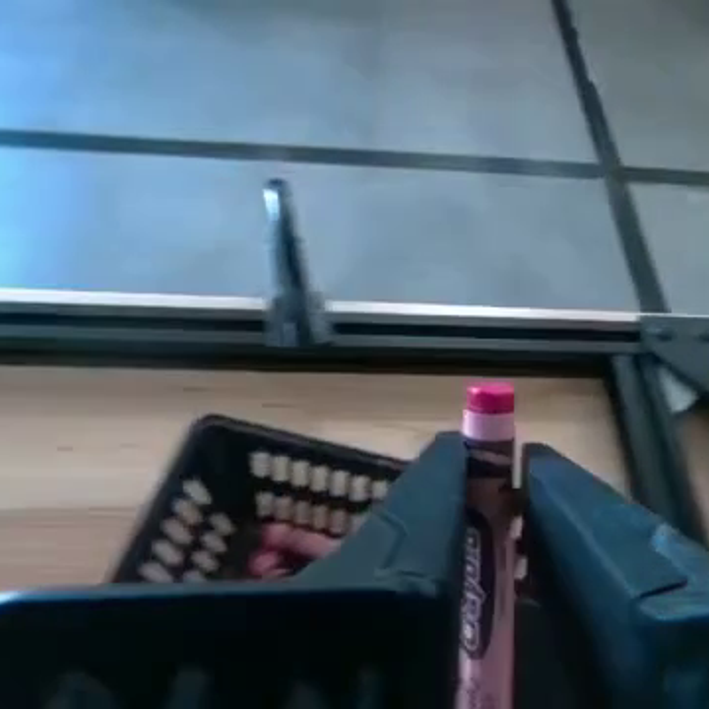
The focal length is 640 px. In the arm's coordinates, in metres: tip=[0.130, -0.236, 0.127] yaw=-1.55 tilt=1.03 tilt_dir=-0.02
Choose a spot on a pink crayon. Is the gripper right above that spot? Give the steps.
Pink crayon: pixel (487, 483)
Spot straight below the gripper: (507, 462)
Offset right in the image ≈ -0.004 m
Offset up in the image ≈ -0.006 m
Image right, in the arm's axes = (cos(yaw), sin(yaw)) = (cos(-1.55), sin(-1.55)) = (0.021, -1.000)
Image up, in the arm's axes = (-sin(yaw), cos(yaw)) = (1.000, 0.021)
Move = offset right · image right + offset up · image up = -0.004 · (0.021, -1.000) + (-0.006) · (1.000, 0.021) = (-0.006, 0.004) m
Target = tip + move = (0.130, -0.236) + (-0.006, 0.004) = (0.124, -0.232) m
Length of the move = √((-0.006)² + 0.004²) = 0.007 m
Lined up (within 0.02 m)? 0.007 < 0.02, so yes
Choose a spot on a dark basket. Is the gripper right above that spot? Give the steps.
Dark basket: pixel (247, 509)
Spot straight below the gripper: (507, 462)
Offset right in the image ≈ -0.076 m
Offset up in the image ≈ 0.048 m, after correcting for the viewing angle (in raw pixels, the point is below the landing spot)
Image right, in the arm's axes = (cos(yaw), sin(yaw)) = (cos(-1.55), sin(-1.55)) = (0.021, -1.000)
Image up, in the arm's axes = (-sin(yaw), cos(yaw)) = (1.000, 0.021)
Move = offset right · image right + offset up · image up = -0.076 · (0.021, -1.000) + 0.048 · (1.000, 0.021) = (0.046, 0.077) m
Target = tip + move = (0.130, -0.236) + (0.046, 0.077) = (0.176, -0.159) m
Length of the move = √(0.046² + 0.077²) = 0.090 m
Lined up (within 0.02 m)? 0.090 ≥ 0.02, so no
